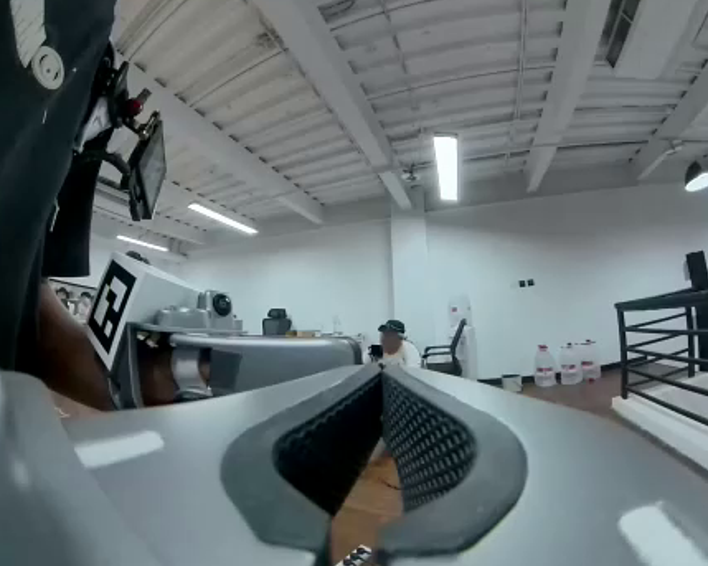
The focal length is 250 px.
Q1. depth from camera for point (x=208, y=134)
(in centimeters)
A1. 217.5

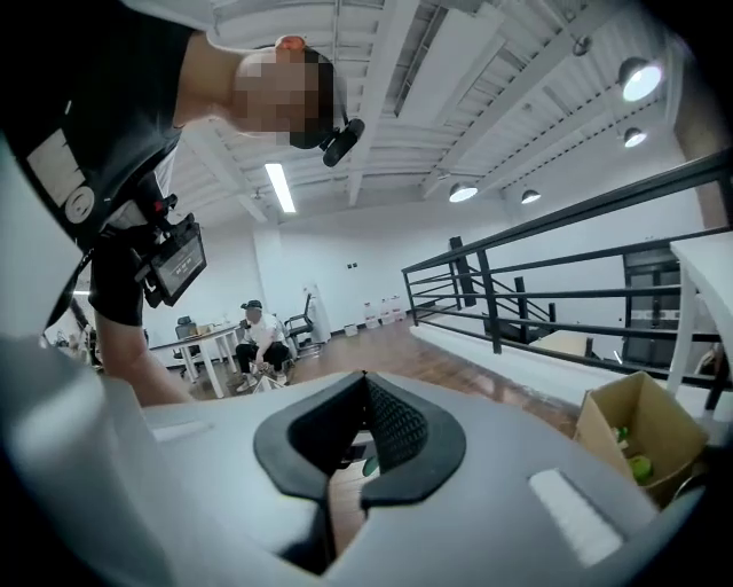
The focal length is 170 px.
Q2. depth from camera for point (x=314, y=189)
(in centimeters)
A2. 310.7

